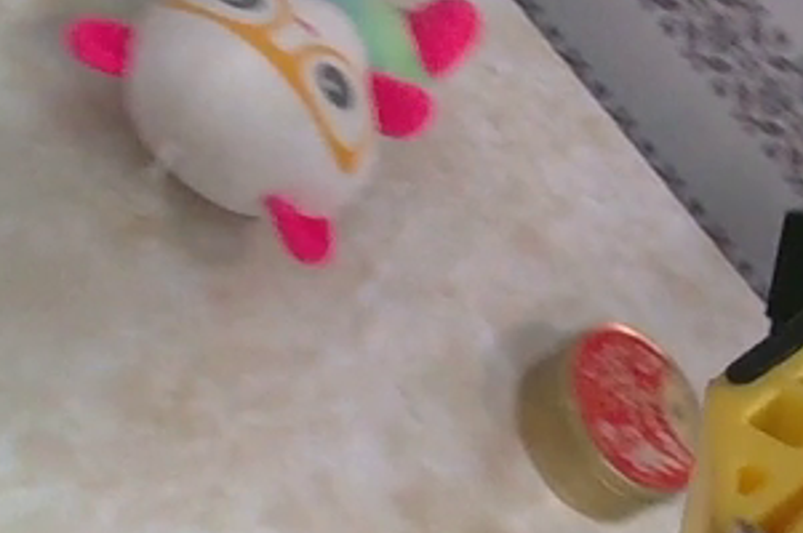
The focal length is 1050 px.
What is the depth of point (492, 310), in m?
0.572
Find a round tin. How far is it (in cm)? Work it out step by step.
Location: (609, 417)
Edge pixels: (560, 347), (662, 500)
Size in the image = sqrt((662 - 560)^2 + (500 - 347)^2) = 184 px
Actual size: about 9.0 cm
Distance from the camera = focal length * actual size / size in the image = 1050 * 9.0 / 184 = 51.4 cm
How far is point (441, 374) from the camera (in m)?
0.526
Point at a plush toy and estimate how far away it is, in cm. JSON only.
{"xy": [265, 86], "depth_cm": 44.3}
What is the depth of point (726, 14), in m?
0.750
